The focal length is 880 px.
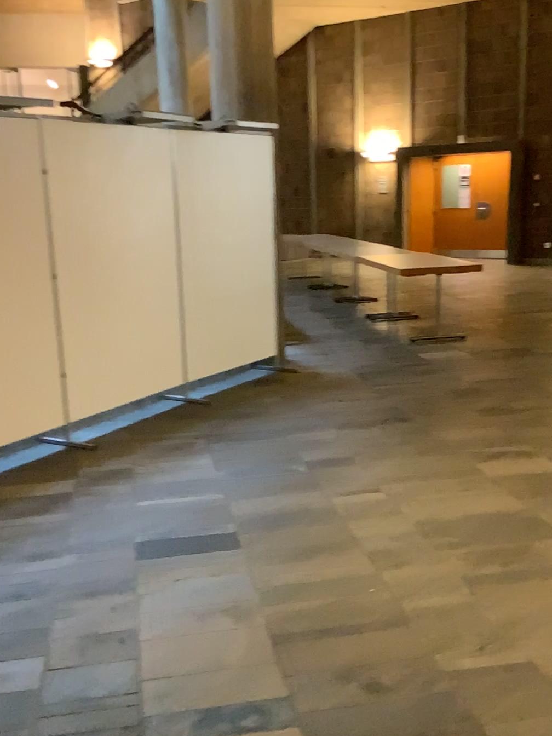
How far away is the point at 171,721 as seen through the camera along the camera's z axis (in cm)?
260

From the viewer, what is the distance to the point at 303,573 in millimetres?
3554

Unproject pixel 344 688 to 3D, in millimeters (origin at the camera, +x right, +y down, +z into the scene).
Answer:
(215, 1011, 2747)

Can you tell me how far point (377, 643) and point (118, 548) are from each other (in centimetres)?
134

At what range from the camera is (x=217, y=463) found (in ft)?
16.0

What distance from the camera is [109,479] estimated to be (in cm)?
473

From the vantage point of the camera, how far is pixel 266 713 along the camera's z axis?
103 inches

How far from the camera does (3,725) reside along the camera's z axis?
2.61 metres

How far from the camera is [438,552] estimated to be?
12.2 feet

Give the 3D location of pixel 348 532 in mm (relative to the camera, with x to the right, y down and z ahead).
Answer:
(328, 746, 3954)

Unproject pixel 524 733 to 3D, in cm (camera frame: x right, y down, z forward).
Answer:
(71, 105, 247)

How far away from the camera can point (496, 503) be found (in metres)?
4.18

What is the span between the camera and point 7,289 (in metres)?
4.86
